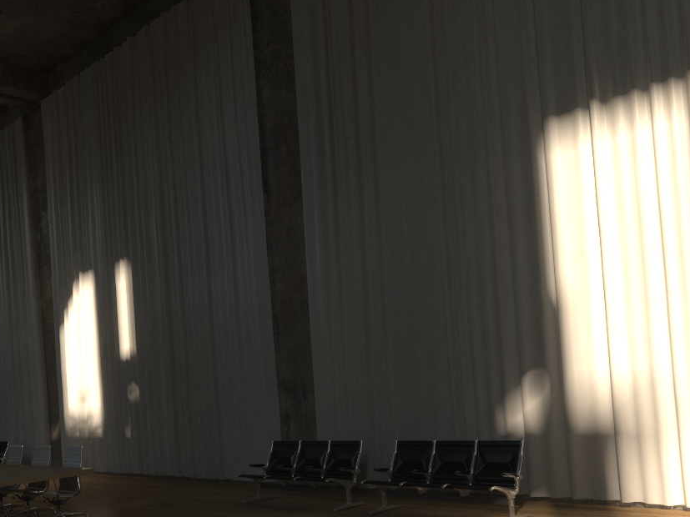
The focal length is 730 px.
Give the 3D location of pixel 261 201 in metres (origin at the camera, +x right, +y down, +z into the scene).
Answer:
(-1.35, -0.90, 12.23)

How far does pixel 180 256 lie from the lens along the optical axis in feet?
45.2

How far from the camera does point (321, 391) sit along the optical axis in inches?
430

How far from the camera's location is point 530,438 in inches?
328

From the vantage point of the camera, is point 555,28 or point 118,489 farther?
point 118,489

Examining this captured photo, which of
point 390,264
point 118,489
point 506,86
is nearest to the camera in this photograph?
point 506,86

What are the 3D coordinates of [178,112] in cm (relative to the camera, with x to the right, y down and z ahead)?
(-299, -259, 1396)

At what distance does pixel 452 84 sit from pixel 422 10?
1.16 metres

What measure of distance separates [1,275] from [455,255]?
567 inches

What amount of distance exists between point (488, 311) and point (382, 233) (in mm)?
2098

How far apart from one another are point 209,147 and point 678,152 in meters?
8.14

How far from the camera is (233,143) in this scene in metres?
12.8

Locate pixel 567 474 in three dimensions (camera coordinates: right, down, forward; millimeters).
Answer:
(2559, 2466, 8072)

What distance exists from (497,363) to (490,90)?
10.9ft

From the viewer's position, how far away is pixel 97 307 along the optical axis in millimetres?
15818

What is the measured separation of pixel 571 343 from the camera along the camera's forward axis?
8.12m

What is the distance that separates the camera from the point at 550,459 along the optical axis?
8144mm

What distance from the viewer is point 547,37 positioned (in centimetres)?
874

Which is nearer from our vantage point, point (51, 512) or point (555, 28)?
point (555, 28)

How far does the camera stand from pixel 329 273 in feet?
36.2

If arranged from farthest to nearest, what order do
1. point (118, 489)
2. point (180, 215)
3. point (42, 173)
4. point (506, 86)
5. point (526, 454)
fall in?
1. point (42, 173)
2. point (180, 215)
3. point (118, 489)
4. point (506, 86)
5. point (526, 454)

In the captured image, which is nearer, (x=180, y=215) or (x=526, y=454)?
(x=526, y=454)

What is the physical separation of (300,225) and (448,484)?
5.41 m
